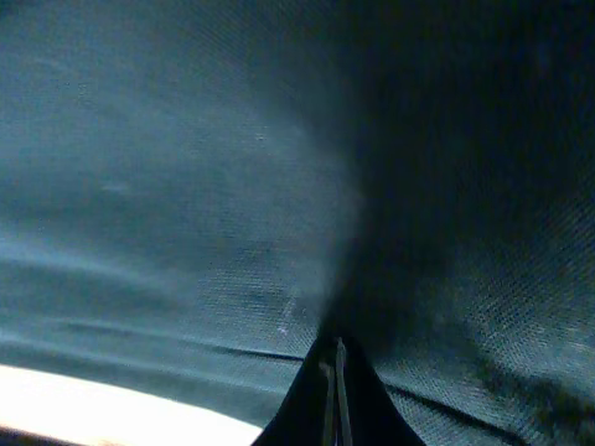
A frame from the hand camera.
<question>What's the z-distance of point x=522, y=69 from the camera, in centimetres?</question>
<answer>around 7 cm</answer>
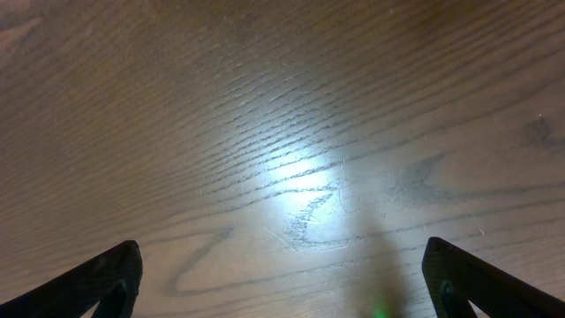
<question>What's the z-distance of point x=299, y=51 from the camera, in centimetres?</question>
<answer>around 16 cm</answer>
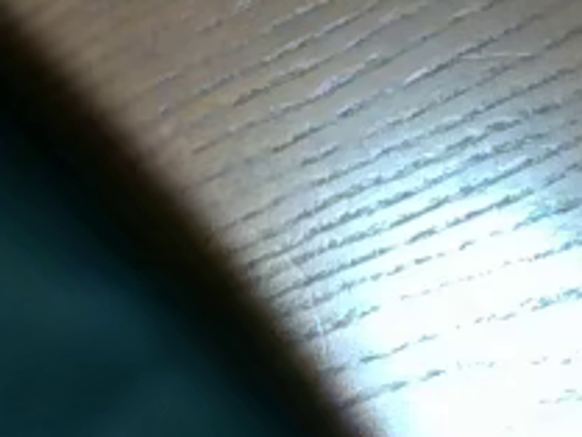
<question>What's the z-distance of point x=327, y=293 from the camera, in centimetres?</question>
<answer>around 20 cm</answer>
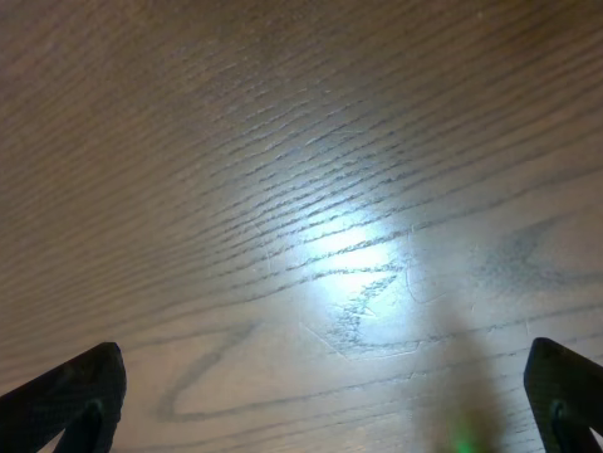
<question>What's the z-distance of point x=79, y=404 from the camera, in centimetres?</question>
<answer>around 8 cm</answer>
